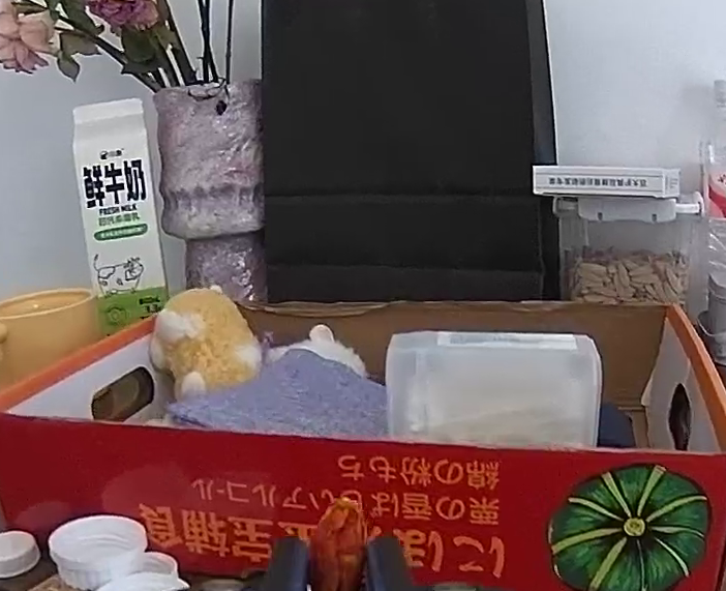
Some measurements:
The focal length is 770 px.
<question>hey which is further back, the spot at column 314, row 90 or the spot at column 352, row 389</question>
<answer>the spot at column 314, row 90</answer>
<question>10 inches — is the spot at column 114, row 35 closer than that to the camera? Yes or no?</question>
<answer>no</answer>
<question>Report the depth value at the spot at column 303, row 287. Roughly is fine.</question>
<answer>approximately 28 inches</answer>
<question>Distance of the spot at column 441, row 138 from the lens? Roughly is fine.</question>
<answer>approximately 25 inches</answer>
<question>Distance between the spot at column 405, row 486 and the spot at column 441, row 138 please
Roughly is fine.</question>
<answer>approximately 16 inches</answer>
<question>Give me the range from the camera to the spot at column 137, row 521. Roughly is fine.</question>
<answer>approximately 12 inches</answer>
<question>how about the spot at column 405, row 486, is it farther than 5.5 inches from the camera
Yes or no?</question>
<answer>yes</answer>
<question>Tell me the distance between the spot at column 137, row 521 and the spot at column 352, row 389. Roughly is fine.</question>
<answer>approximately 6 inches</answer>
